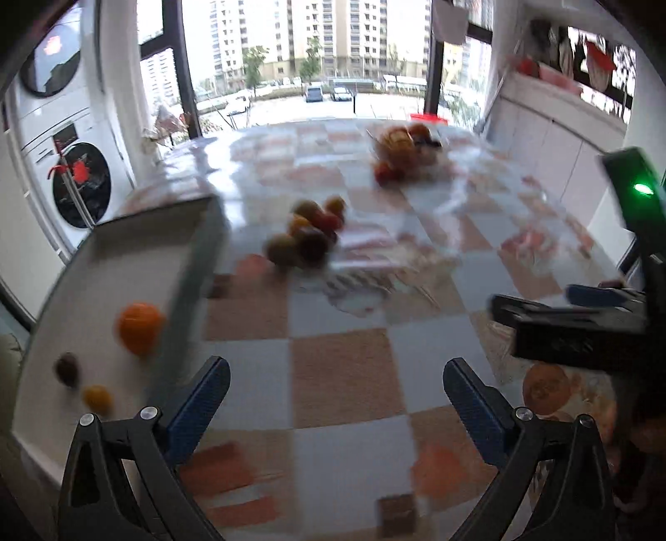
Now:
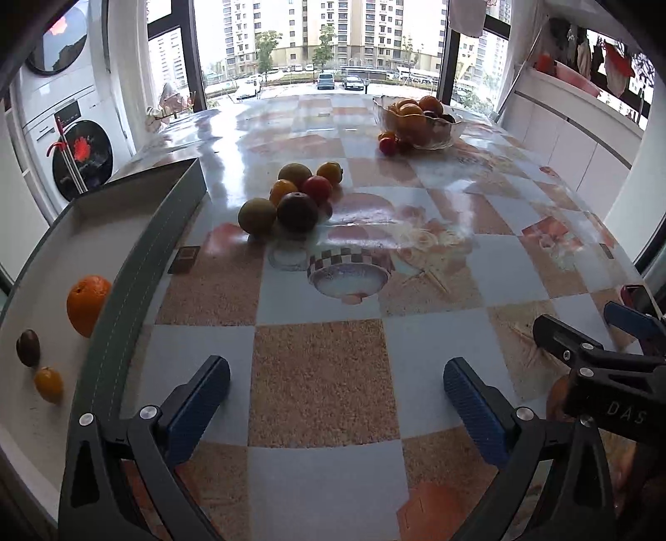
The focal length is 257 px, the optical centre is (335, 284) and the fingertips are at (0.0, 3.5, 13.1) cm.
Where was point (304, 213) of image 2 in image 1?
[319, 245]
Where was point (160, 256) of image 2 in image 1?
[197, 284]
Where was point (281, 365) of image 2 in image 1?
[311, 366]
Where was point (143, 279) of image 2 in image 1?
[185, 303]
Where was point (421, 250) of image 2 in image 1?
[414, 270]
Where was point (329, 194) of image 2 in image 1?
[338, 227]
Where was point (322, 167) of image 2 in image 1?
[329, 201]
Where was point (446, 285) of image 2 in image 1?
[435, 298]
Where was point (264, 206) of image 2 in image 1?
[285, 240]
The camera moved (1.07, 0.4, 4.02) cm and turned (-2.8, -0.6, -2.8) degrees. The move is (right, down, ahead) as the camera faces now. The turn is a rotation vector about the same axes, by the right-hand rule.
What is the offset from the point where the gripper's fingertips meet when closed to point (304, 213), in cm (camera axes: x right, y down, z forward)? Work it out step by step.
Same point in image 1: (319, 245)
Lens distortion: small
With the camera's turn undone = (319, 245) rotated by (2.8, 0.6, 2.8) degrees = (324, 231)
Parallax in x = 324 − 304 = 20 px
Pixels from centre = 324 − 335 = -11 px
Depth = (focal length × move right − pixels from centre × move ahead) ÷ parallax = (257 × 1.07 − (-11) × 4.02) ÷ 20 = (274.99 − (-44.22)) ÷ 20 = 319.21 ÷ 20 = 16.0 cm
Right of the camera = (x − centre x) × depth ÷ focal length = (304 − 335) × 16.0 ÷ 257 = -1.9 cm
Down from the camera = (y − centre y) × depth ÷ focal length = (213 − 284) × 16.0 ÷ 257 = -4.4 cm
Offset = (right, down, depth) − fingertips = (-1.9, -4.4, 16.0) − (0.0, 3.5, 13.1) = (-1.9, -7.9, 2.9) cm
Would closing now pinch that exact spot? no
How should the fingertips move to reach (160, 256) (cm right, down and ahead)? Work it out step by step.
Same point in image 1: (197, 284)
Lens distortion: too large to triangulate
Estimated depth ≈ 14.5 cm
Right of the camera ≈ -11.9 cm
Down from the camera ≈ -1.9 cm
Offset = (right, down, depth) − fingertips = (-11.9, -1.9, 14.5) − (0.0, 3.5, 13.1) = (-11.9, -5.4, 1.4) cm
Would closing now pinch that exact spot? no
